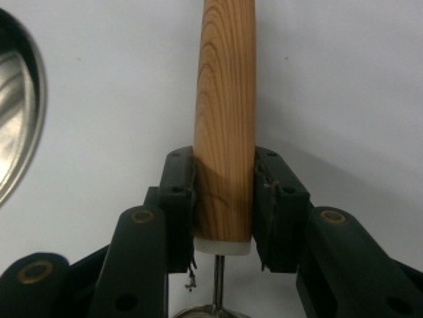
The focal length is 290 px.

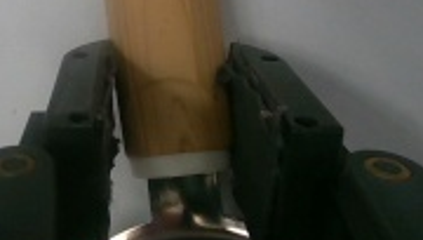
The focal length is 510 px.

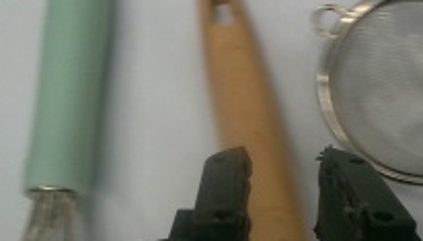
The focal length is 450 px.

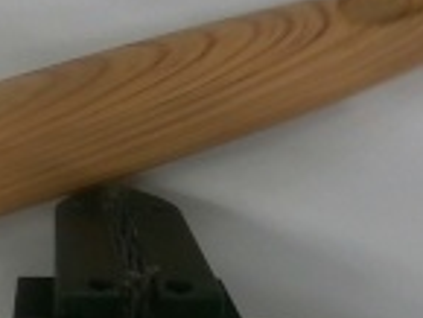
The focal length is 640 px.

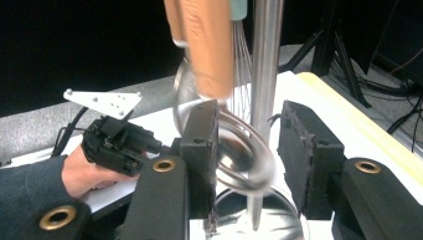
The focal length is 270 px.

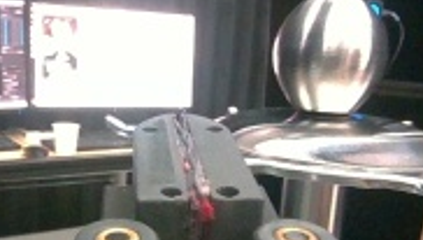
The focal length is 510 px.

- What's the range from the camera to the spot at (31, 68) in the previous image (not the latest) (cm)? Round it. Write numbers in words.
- one hundred seventeen centimetres
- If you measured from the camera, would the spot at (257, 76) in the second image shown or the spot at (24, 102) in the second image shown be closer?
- the spot at (257, 76) in the second image shown
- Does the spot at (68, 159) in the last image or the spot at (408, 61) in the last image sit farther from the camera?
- the spot at (408, 61) in the last image
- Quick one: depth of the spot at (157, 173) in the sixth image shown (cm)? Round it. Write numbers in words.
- nine centimetres
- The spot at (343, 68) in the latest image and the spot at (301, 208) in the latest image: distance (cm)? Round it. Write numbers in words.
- four centimetres
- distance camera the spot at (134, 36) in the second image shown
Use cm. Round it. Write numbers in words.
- nine centimetres
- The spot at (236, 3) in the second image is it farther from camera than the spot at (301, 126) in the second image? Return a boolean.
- true
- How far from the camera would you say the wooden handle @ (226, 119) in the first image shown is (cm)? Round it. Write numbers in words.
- nine centimetres
